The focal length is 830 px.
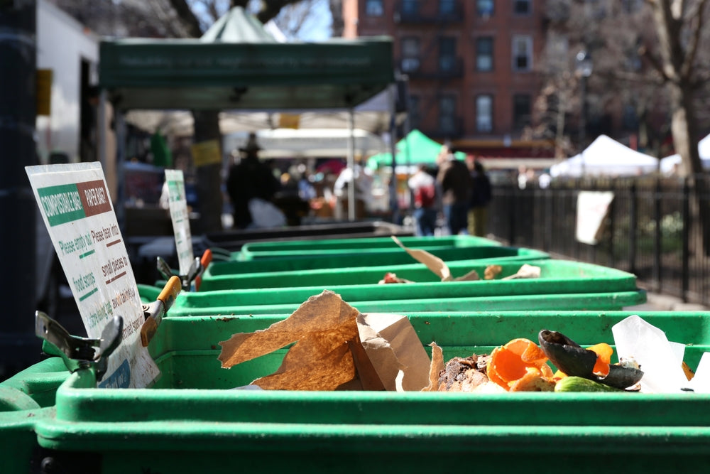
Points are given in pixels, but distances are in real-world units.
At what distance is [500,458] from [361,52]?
21.7ft

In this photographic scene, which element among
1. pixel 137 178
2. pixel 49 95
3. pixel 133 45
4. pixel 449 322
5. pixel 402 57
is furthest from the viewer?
pixel 402 57

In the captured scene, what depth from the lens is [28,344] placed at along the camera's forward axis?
525cm

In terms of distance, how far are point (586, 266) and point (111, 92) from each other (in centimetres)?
614

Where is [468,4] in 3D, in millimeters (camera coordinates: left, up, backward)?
(-7188, 14646, -52281)

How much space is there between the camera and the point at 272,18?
1365 cm

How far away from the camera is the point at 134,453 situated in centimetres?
147

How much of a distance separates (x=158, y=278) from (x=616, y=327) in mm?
7404

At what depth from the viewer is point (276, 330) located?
81.3 inches

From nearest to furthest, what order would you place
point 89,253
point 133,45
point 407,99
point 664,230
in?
point 89,253 < point 133,45 < point 407,99 < point 664,230

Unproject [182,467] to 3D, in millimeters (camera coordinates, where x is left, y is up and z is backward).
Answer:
(306, -409, -1468)

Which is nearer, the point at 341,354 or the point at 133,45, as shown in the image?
the point at 341,354

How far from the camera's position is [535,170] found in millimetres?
52375

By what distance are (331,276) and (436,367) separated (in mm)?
1518

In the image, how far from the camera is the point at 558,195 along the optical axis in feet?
52.4

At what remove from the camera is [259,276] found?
3.50 meters

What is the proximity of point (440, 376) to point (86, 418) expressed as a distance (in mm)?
974

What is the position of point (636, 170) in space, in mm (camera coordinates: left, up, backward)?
(-8943, 2120, -26328)

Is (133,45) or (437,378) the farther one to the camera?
(133,45)

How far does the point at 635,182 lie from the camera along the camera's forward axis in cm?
1271

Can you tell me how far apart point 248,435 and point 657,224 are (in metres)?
10.8

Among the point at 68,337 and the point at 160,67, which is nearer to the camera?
the point at 68,337

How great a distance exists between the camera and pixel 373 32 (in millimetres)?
51375
